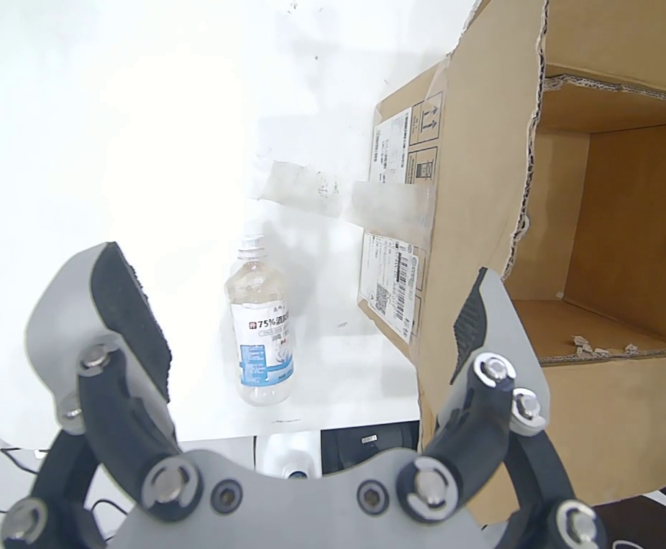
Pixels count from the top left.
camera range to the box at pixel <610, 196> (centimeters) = 43.0
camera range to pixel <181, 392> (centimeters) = 41.0
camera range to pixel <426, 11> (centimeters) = 36.4
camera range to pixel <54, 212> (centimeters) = 32.8
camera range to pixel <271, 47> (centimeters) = 33.9
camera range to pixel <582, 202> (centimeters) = 46.7
